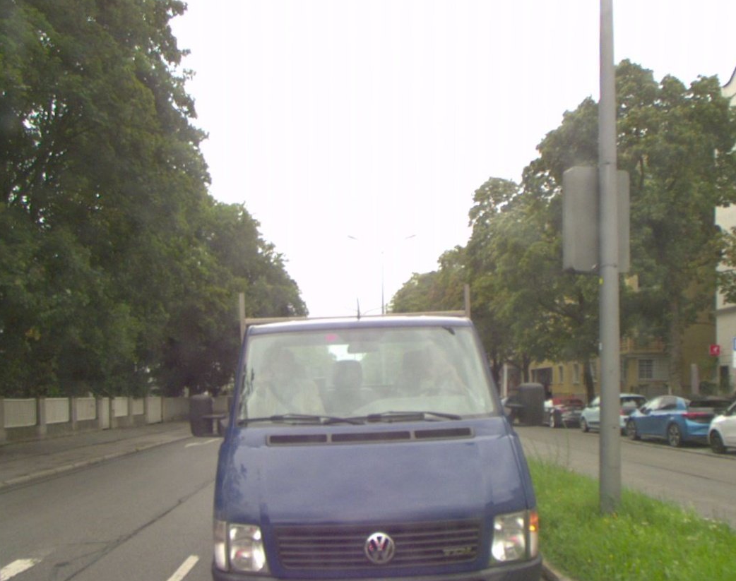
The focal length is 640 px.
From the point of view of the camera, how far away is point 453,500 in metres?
3.27

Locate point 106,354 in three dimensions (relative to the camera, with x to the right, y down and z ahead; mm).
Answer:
(-10881, 2697, 25915)

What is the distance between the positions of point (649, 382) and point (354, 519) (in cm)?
4333

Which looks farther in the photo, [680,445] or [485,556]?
[680,445]

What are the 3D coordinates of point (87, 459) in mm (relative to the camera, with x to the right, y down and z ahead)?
(-7841, 4650, 16887)

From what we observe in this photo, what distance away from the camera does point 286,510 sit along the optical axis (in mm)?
3197

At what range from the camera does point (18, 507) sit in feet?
31.7

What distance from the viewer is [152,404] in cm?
3468

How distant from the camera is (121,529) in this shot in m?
7.85

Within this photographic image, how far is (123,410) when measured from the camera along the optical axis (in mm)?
29915

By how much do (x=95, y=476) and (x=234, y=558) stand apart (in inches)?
481

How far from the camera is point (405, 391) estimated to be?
506 cm

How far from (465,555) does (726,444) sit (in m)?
15.9

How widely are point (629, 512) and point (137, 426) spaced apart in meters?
28.8

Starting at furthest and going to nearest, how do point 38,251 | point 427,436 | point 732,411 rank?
1. point 732,411
2. point 38,251
3. point 427,436

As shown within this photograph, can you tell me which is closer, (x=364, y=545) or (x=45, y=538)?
(x=364, y=545)

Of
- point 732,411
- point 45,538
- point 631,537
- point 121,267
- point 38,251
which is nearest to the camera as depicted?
point 631,537

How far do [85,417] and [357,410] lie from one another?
78.1 ft

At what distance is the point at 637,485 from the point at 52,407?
65.3ft

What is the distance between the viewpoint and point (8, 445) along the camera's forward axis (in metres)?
19.0

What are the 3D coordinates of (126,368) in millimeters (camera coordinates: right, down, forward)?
(-12317, 3964, 31601)

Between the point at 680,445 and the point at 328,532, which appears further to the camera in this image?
the point at 680,445

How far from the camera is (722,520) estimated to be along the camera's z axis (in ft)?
26.3
